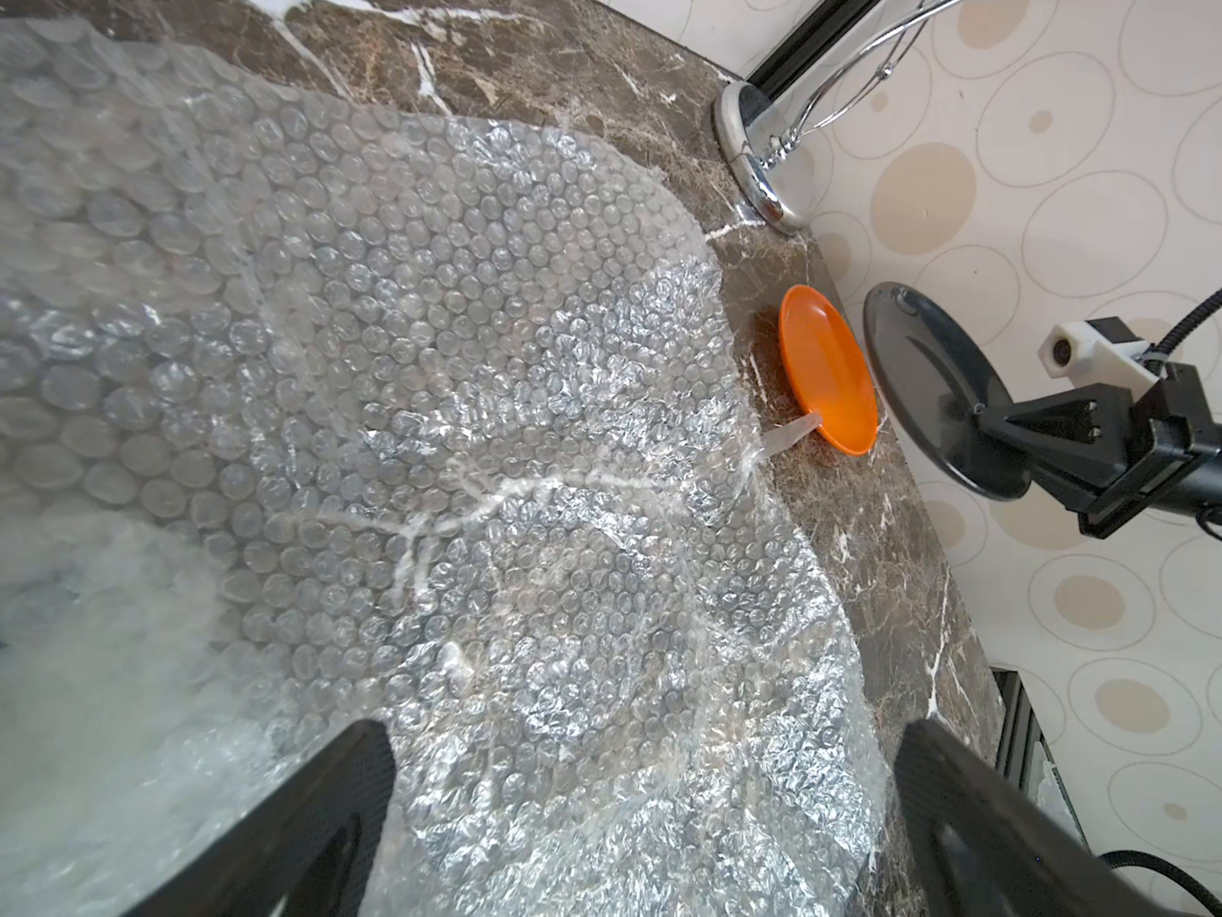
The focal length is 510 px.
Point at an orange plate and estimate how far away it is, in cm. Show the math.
Pixel: (817, 348)
Edges: (796, 285), (857, 455)
Span in pixels = √((857 − 796)² + (455 − 285)²) = 181 px
Actual span ≈ 14.9 cm
Distance from the camera = focal length × actual span / span in pixels = 510 × 14.9 / 181 = 42.0 cm
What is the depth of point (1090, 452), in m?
0.314
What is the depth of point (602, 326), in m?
0.293
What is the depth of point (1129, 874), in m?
0.577
